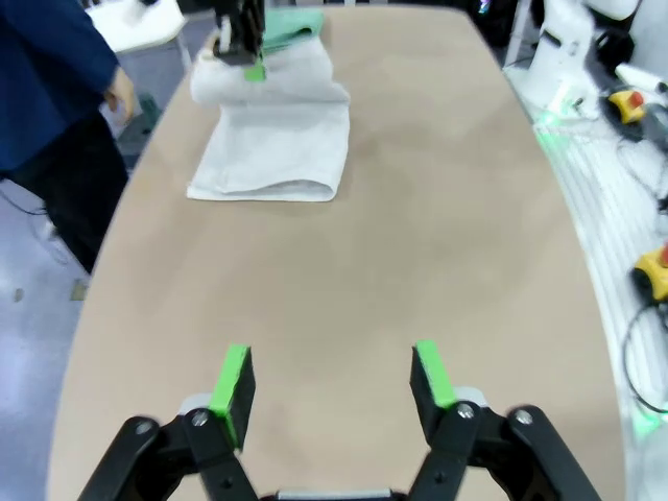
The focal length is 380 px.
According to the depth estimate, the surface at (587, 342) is 332 millimetres from the camera.
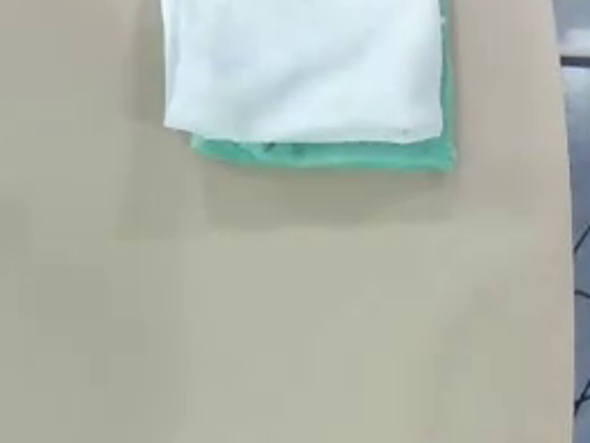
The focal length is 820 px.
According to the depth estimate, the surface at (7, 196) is 571 millimetres from the camera.
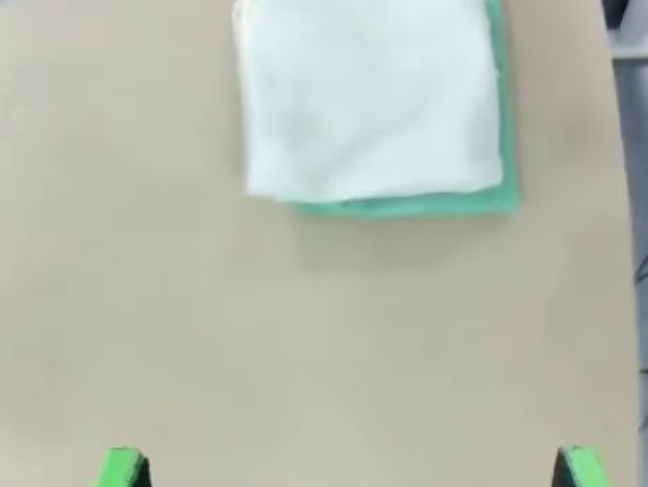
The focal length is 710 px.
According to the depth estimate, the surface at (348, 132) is 490 millimetres from the camera.
